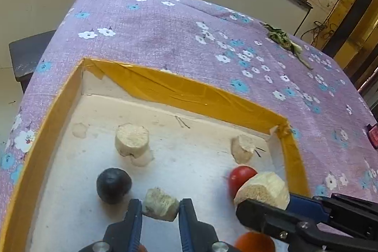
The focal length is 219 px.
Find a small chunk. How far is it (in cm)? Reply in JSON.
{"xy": [161, 204], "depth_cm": 11.1}
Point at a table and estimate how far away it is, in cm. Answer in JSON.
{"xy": [162, 20], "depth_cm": 33.3}
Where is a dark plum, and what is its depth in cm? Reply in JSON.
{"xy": [113, 184], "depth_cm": 14.6}
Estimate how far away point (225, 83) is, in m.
0.29
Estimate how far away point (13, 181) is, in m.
0.15
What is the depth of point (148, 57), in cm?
27.7
